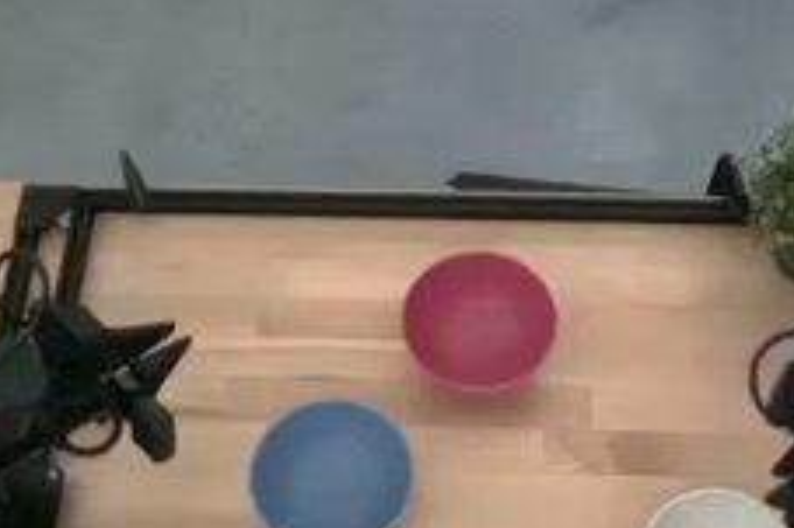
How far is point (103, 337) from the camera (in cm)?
88.6
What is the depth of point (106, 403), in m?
0.931
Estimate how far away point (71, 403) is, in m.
0.907
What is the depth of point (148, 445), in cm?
90.8
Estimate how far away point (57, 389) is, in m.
0.897
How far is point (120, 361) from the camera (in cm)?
98.3
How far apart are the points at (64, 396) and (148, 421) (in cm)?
7.0
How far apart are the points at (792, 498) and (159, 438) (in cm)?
50.4
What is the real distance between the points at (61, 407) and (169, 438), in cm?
8.9
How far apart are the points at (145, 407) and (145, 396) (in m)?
0.011
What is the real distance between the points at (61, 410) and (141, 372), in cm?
7.1
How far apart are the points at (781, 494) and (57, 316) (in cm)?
60.6
